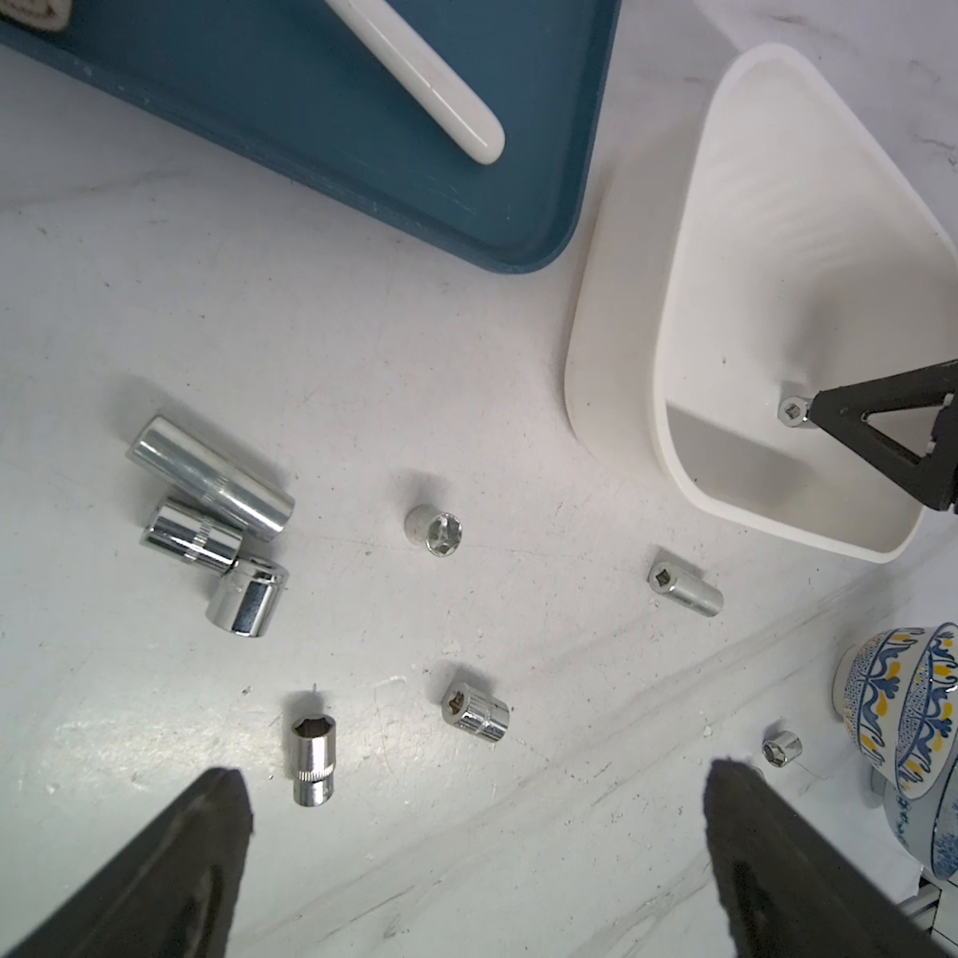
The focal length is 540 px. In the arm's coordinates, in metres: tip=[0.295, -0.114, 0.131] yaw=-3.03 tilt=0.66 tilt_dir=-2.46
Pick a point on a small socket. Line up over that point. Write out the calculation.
Small socket: pixel (469, 706)
Going straight down, the gripper lands at: (278, 592)
Gap right in the image ≈ 0.070 m
Gap up in the image ≈ -0.055 m
Image right, in the arm's axes = (cos(yaw), sin(yaw)) = (cos(-3.03), sin(-3.03)) = (-0.994, -0.111)
Image up, in the arm's axes = (-sin(yaw), cos(yaw)) = (0.111, -0.994)
Move = gap right × image right + gap up × image up = 0.070 × (-0.994, -0.111) + (-0.055) × (0.111, -0.994) = (-0.076, 0.047) m
Goal = tip + move = (0.295, -0.114) + (-0.076, 0.047) = (0.219, -0.067) m
Distance to move = √((-0.076)² + 0.047²) = 0.089 m
Lined up already (within 0.02 m)? 0.089 ≥ 0.02, so no
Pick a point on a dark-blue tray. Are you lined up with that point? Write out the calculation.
Dark-blue tray: pixel (261, 74)
Going straight down, the gripper lands at: (278, 592)
Gap right in the image ≈ -0.001 m
Gap up in the image ≈ 0.155 m
Image right, in the arm's axes = (cos(yaw), sin(yaw)) = (cos(-3.03), sin(-3.03)) = (-0.994, -0.111)
Image up, in the arm's axes = (-sin(yaw), cos(yaw)) = (0.111, -0.994)
Move = gap right × image right + gap up × image up = -0.001 × (-0.994, -0.111) + 0.155 × (0.111, -0.994) = (0.018, -0.154) m
Goal = tip + move = (0.295, -0.114) + (0.018, -0.154) = (0.313, -0.268) m
Distance to move = √(0.018² + (-0.154)²) = 0.155 m
Lined up (within 0.02 m)? 0.155 ≥ 0.02, so no
